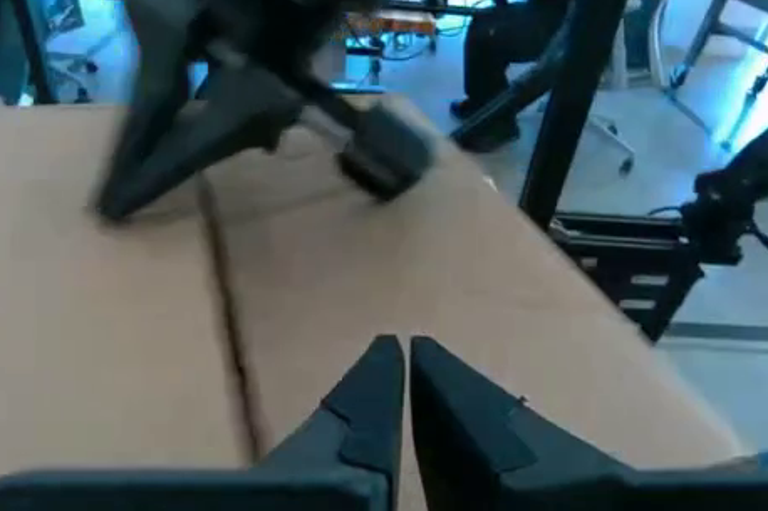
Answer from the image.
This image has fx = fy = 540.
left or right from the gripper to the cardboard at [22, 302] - Left.
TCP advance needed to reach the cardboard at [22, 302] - 8 centimeters.
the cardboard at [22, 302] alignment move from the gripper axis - Left 13 centimeters / down 2 centimeters.
